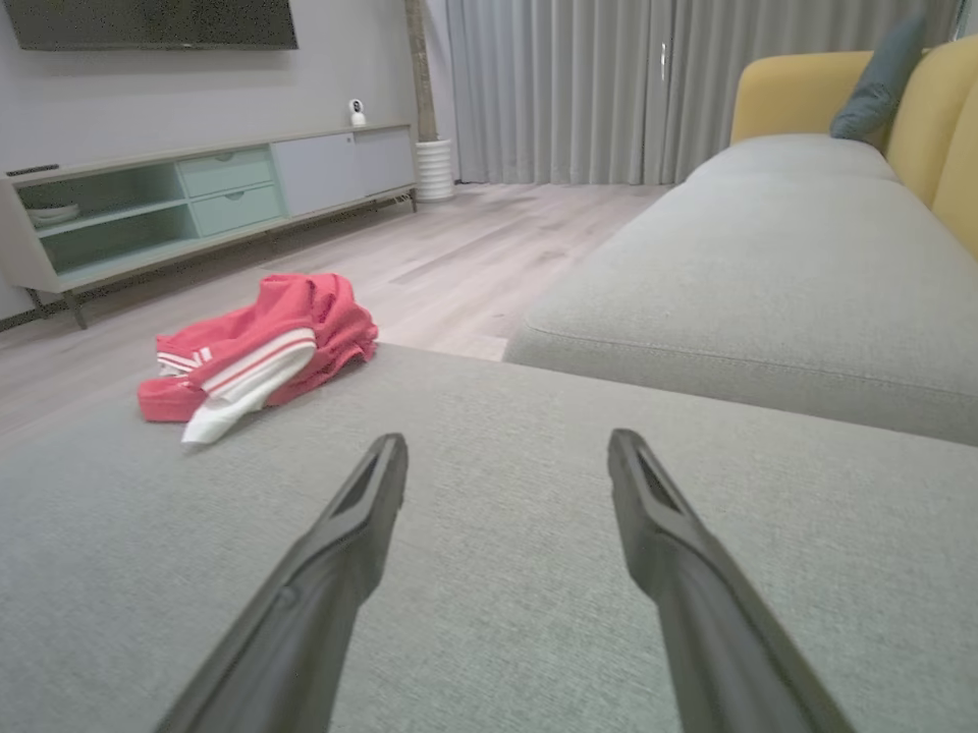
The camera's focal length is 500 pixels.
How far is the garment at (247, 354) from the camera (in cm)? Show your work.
True size ≈ 18.6 cm
Opposite edges: (142, 411), (354, 298)
Size in the image = √((354 - 142)² + (411 - 298)²) = 240 px
Distance = focal length × true size / size in the image = 500 × 18.6 / 240 = 38.8 cm
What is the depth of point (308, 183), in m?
2.438
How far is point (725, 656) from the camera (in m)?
0.061
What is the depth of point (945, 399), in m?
0.419
